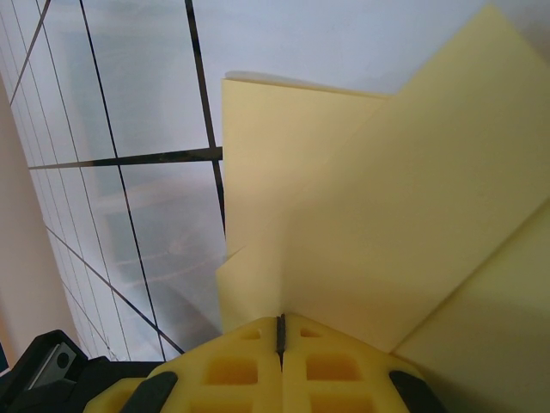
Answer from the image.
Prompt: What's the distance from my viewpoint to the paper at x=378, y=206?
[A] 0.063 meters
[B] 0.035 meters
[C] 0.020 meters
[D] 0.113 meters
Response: A

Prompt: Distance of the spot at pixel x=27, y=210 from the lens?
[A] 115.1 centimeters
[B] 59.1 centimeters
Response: B

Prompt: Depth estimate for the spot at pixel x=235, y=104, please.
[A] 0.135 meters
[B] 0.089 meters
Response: B

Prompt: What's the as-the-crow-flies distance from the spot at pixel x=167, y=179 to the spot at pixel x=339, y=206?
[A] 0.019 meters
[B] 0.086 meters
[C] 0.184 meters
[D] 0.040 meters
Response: B

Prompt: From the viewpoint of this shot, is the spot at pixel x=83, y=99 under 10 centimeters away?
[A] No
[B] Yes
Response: A

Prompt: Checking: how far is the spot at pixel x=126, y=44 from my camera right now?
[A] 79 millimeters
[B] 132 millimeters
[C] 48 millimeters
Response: B

